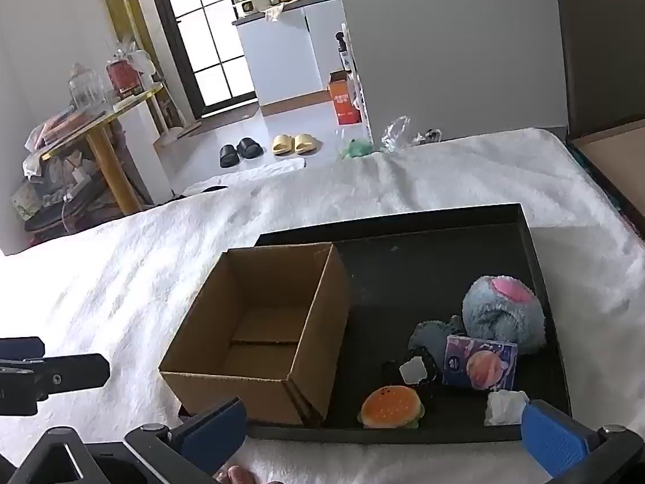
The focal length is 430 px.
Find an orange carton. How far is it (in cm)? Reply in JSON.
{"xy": [344, 101], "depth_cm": 215.9}
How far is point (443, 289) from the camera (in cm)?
53.1
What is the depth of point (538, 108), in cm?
165.2
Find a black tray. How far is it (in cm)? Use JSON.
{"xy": [428, 275], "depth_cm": 55.6}
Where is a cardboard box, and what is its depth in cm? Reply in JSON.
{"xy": [308, 344], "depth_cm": 39.0}
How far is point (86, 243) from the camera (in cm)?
89.6
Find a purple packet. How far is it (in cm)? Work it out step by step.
Location: (479, 363)
Endpoints: (445, 359), (514, 369)
Apparent span = √((514 − 445)² + (369 − 359)²) = 70 px
Real span ≈ 6.9 cm
Distance from the camera = focal length × real span ÷ apparent span = 430 × 6.9 ÷ 70 = 42.4 cm
